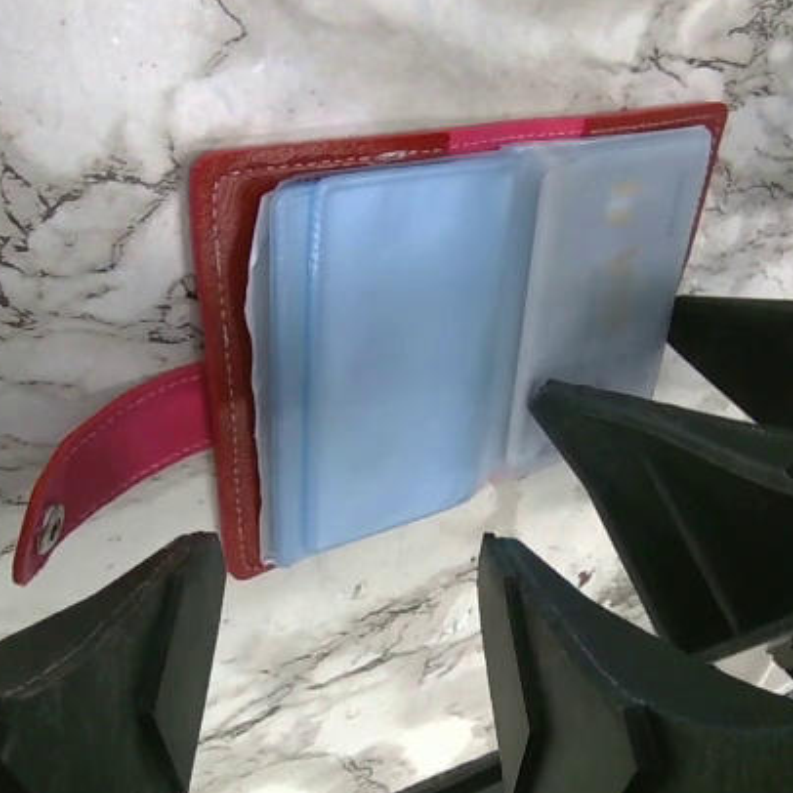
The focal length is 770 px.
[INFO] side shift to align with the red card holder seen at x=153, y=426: 4.2 centimetres left
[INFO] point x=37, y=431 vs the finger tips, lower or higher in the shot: higher
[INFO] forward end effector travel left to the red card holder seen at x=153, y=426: 2.7 centimetres
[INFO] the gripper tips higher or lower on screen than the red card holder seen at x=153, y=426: lower
